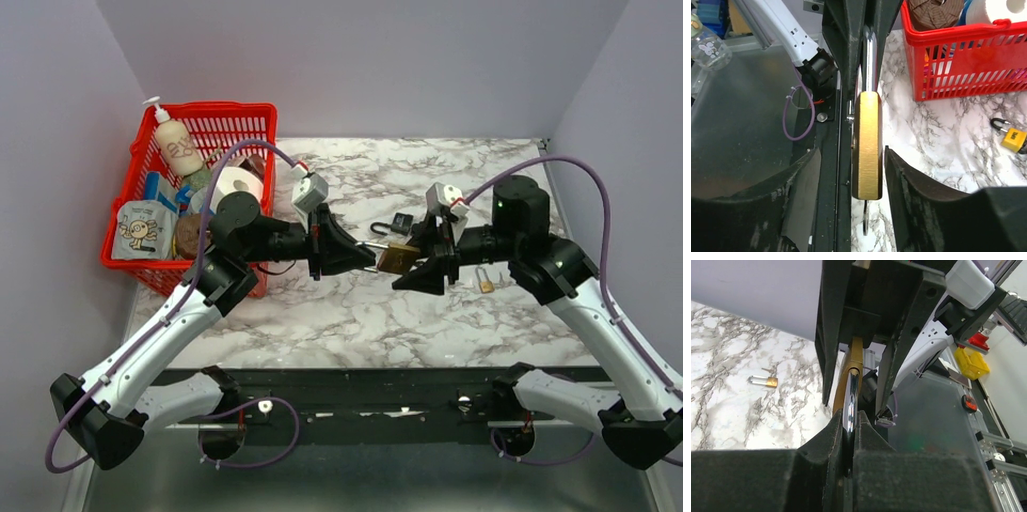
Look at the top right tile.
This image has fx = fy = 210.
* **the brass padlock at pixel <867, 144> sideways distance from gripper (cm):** right by 0.9
